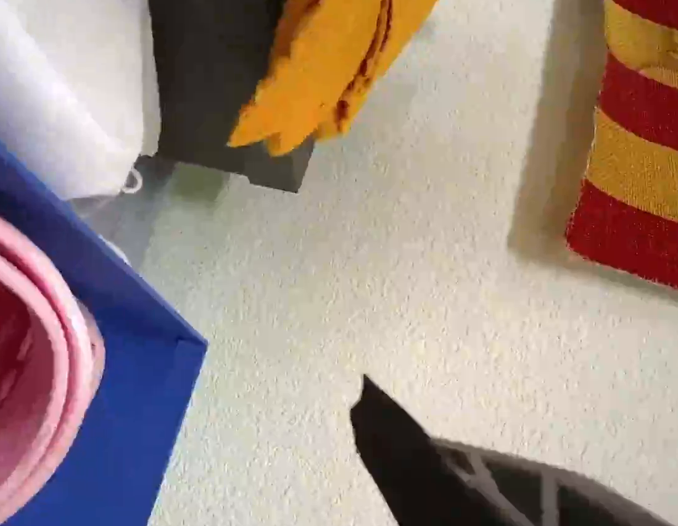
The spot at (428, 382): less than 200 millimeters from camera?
no

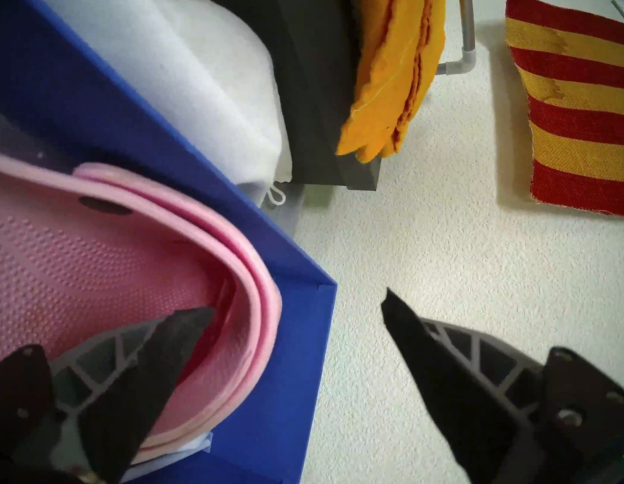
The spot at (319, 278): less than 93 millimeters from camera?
no

